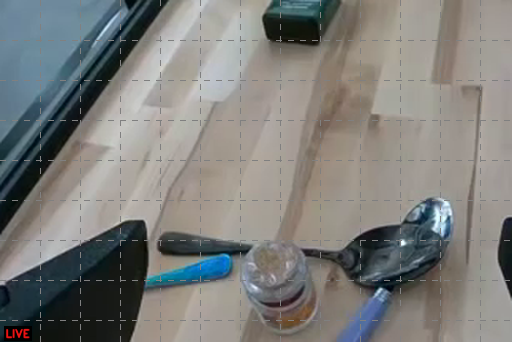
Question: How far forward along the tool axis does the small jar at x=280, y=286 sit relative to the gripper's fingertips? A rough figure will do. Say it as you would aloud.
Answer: one hundred forty-seven millimetres

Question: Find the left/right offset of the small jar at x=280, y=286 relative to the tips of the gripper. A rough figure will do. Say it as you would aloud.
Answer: nine millimetres to the left

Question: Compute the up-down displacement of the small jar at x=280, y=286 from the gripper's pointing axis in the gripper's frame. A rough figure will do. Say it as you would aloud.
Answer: one hundred fifteen millimetres down

